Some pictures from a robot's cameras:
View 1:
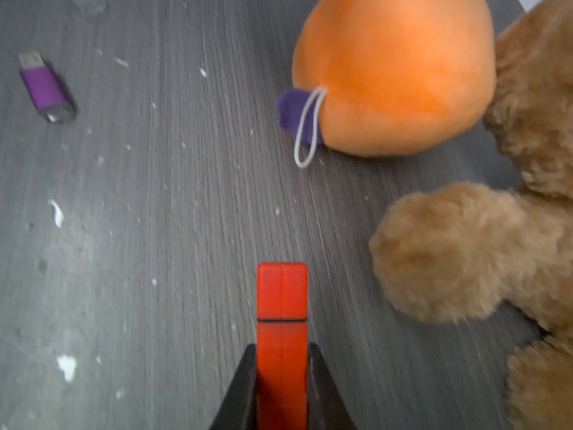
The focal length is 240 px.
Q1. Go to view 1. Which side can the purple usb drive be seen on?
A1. left

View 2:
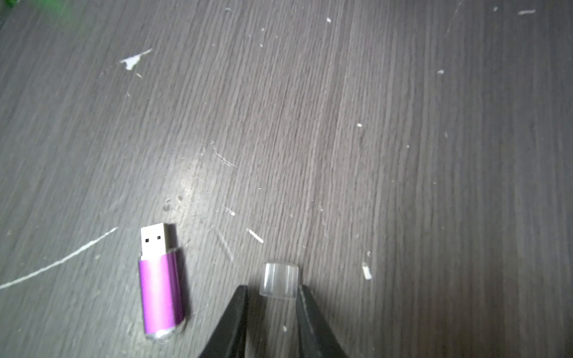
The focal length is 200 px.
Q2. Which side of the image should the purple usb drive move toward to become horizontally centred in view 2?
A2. right

